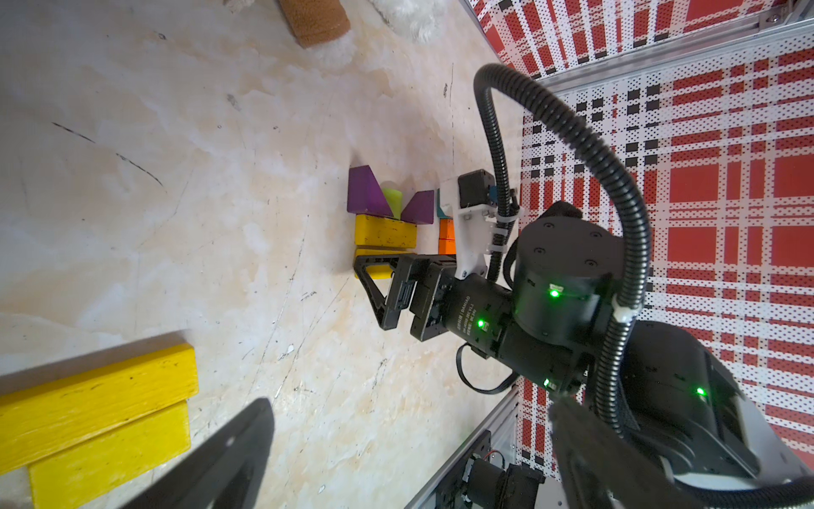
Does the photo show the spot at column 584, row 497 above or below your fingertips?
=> The spot at column 584, row 497 appears below the fingertips in the photo.
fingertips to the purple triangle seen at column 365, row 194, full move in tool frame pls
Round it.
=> You'd move 4 cm to the left, 1 cm up and 21 cm forward.
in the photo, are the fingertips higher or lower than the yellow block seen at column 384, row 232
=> In the photo, the fingertips appear lower than the yellow block seen at column 384, row 232.
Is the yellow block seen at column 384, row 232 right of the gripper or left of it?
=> It's left for the yellow block seen at column 384, row 232.
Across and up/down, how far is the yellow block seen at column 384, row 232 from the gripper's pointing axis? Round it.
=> The in-plane displacement from the gripper axis to the yellow block seen at column 384, row 232 amounts to 3 cm to the left and 4 cm down.
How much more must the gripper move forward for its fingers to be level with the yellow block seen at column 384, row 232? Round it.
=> 23 cm from the fingertips.
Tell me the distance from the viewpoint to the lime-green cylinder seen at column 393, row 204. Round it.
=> It's about 32 cm away.
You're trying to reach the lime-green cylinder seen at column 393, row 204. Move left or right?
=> It's left for the lime-green cylinder seen at column 393, row 204.
